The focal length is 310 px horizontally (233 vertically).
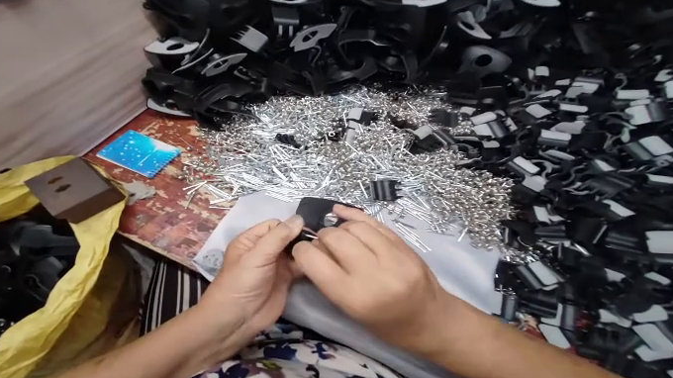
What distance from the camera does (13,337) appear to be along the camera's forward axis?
0.919 feet

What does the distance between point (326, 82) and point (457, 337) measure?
0.45m

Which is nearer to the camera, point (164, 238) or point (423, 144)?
point (164, 238)

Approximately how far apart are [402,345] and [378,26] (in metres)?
0.51

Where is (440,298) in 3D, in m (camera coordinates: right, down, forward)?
(0.070, 0.100, 0.237)

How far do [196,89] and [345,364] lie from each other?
49.0 centimetres

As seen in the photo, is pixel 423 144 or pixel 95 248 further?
pixel 423 144

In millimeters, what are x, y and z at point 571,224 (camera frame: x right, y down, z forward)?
(290, 58, 449)

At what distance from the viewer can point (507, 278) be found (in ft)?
1.34

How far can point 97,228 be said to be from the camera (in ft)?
1.14

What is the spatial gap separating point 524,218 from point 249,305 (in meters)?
0.36

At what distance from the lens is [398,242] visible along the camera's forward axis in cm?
23.5

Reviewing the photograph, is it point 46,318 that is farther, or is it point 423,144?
point 423,144

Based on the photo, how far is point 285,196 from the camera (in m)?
0.41

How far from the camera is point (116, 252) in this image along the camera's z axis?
0.46m

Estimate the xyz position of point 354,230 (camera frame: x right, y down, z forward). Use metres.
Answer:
(0.011, 0.039, 0.232)

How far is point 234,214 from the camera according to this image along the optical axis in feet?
1.28

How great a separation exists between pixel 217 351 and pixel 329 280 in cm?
13.1

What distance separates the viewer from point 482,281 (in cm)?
40.3

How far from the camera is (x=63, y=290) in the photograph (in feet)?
0.97

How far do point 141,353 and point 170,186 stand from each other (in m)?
0.26
